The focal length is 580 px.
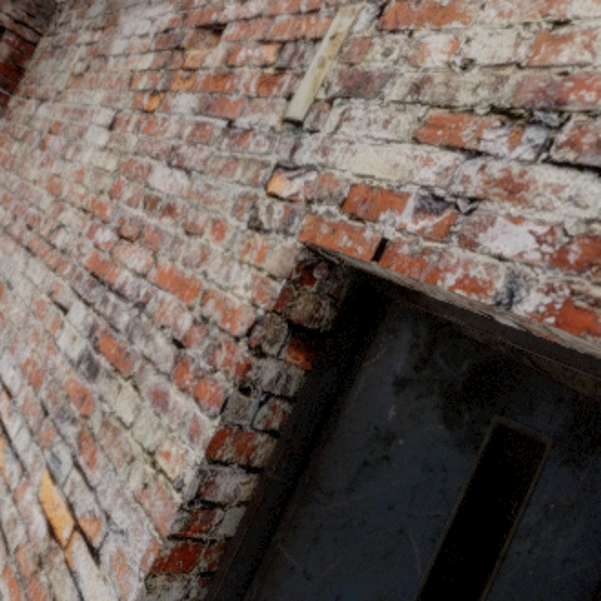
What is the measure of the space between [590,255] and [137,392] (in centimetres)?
124

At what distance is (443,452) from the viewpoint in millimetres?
1642

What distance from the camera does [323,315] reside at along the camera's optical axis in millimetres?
1477

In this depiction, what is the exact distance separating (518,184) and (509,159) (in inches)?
2.4

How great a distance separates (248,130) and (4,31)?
317cm

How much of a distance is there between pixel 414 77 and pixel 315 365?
73 centimetres

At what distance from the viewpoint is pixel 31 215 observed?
2849mm

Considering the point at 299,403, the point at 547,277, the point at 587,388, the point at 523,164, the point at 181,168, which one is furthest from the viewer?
the point at 587,388

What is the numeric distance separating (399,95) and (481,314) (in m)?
0.53

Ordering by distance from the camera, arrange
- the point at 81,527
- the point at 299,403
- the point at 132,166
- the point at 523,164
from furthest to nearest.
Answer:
the point at 132,166, the point at 81,527, the point at 299,403, the point at 523,164

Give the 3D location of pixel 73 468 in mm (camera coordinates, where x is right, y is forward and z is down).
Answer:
(-663, 1772, 488)

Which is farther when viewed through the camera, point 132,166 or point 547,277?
point 132,166

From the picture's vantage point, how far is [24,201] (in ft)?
9.88

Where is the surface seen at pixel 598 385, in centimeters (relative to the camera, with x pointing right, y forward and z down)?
(331, 640, 92)

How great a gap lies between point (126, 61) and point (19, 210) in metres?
0.98

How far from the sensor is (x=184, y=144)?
77.4 inches

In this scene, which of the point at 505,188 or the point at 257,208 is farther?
the point at 257,208

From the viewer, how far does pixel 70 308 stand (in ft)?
7.13

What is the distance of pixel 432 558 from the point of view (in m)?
1.69

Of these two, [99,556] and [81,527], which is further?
[81,527]

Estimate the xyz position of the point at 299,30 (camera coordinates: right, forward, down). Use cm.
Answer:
(0, 169, -81)

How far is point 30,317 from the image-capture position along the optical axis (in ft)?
7.93

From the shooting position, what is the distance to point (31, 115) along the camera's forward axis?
138 inches
